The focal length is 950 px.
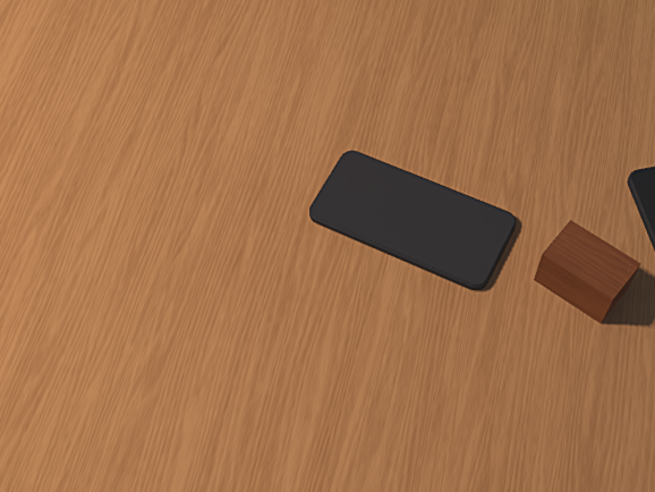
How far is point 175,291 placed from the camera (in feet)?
2.398

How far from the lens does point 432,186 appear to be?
0.758m

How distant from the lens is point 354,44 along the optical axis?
843 millimetres

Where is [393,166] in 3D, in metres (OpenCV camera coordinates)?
(0.053, -0.064, 0.770)

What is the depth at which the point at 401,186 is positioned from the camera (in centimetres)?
75.9

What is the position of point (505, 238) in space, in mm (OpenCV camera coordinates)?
(136, -6, 732)

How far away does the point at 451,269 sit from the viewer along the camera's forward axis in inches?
28.38

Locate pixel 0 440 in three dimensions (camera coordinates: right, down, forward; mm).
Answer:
(-237, 141, 677)

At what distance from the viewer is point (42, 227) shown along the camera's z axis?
76.5 cm

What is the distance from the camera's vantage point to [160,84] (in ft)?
2.729

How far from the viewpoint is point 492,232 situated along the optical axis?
73.5 cm

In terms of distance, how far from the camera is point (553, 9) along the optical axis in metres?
0.852
